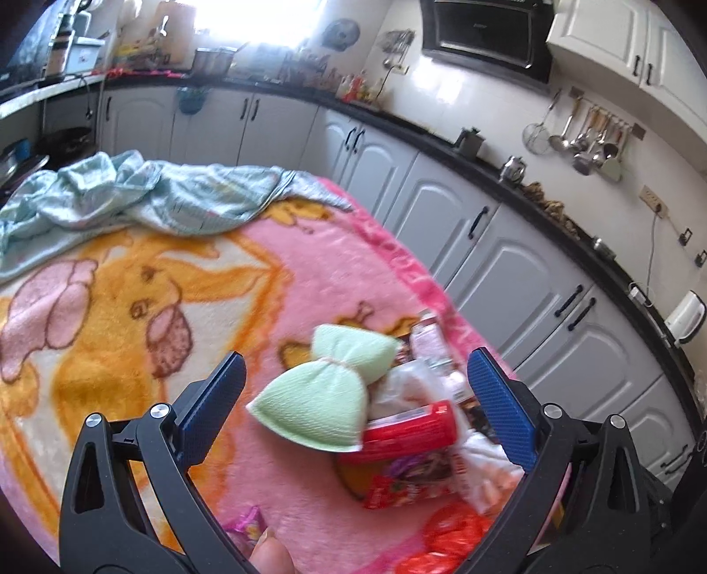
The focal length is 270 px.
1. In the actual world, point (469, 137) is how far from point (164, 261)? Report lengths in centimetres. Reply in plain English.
The direct distance between point (469, 137) and point (164, 261) works out to 140.1 cm.
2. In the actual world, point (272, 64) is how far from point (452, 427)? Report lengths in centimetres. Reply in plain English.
The direct distance between point (272, 64) and point (452, 427) works out to 215.6 cm.
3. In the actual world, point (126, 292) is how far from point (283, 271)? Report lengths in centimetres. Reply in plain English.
The direct distance between point (126, 292) and point (283, 271) works out to 19.7 cm.
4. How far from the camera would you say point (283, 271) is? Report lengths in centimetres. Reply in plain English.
Point (283, 271) is at a depth of 33.8 cm.
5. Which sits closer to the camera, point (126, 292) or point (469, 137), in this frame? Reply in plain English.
The nearer to the camera, of point (126, 292) and point (469, 137), is point (126, 292).
